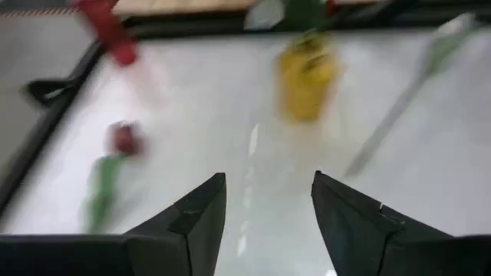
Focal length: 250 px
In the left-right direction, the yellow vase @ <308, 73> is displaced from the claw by 54 mm to the right.
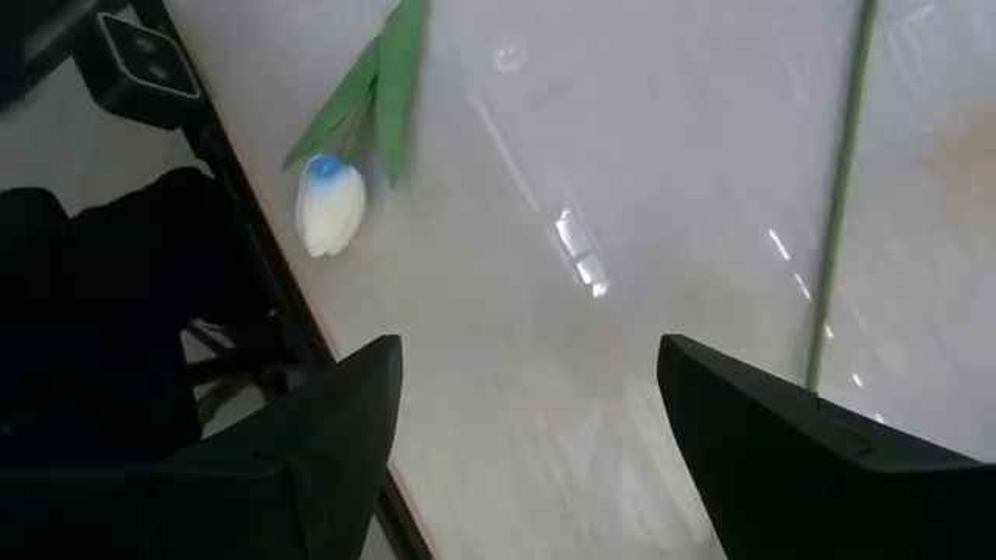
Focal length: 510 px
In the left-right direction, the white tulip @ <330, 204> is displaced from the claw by 92 mm to the left.
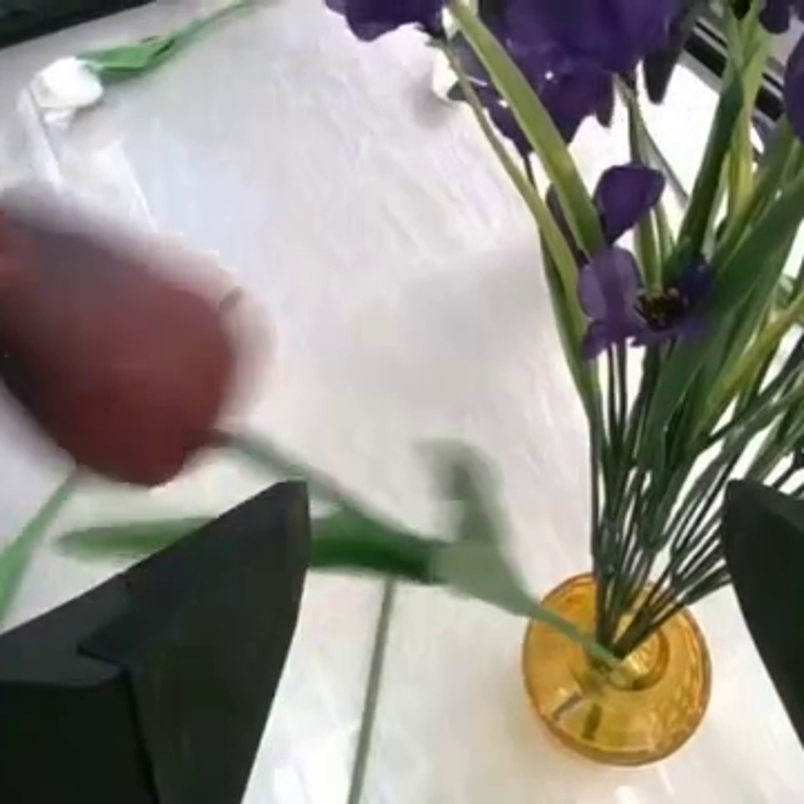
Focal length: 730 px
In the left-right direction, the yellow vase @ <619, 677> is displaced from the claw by 47 mm to the right.
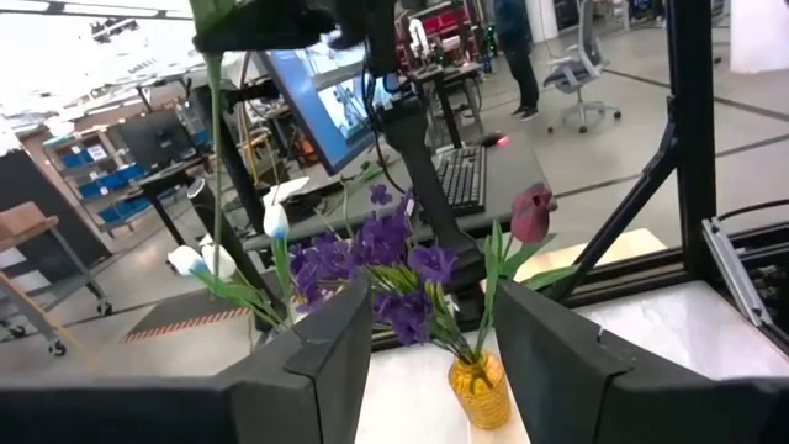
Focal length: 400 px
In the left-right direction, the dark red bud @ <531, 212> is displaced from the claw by 108 mm to the right.
